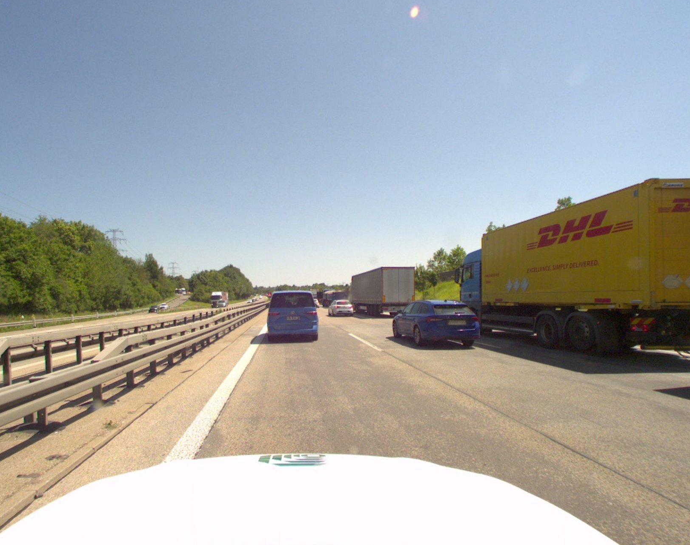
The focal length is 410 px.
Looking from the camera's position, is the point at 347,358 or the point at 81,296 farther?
the point at 81,296

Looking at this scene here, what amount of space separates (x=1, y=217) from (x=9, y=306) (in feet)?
34.4

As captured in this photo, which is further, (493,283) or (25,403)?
(493,283)

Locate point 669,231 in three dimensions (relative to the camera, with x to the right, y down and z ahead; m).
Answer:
(6.65, -0.79, 9.80)

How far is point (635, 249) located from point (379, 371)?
6.31m

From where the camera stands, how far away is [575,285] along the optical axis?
11983 mm

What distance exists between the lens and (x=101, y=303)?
231ft

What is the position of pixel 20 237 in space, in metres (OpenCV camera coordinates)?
(-38.20, -4.16, 43.81)

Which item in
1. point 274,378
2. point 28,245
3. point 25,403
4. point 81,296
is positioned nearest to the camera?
point 25,403

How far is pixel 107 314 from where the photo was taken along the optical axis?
65.6m

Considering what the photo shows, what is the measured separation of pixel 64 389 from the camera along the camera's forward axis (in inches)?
166

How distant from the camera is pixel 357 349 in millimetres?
12324

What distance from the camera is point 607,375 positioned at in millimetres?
8345

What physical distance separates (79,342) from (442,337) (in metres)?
9.74

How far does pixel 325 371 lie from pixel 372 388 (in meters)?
1.91

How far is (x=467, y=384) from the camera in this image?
24.2 ft

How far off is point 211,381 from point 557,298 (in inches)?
393

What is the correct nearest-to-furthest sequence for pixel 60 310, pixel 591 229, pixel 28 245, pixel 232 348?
pixel 591 229 → pixel 232 348 → pixel 28 245 → pixel 60 310

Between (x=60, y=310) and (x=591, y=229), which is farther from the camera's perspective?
(x=60, y=310)

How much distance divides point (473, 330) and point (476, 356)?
1.45m

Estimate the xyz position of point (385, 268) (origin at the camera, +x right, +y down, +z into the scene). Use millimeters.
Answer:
(2765, -251, 32523)

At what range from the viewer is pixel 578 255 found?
12.0 metres

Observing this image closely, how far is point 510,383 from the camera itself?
25.0ft
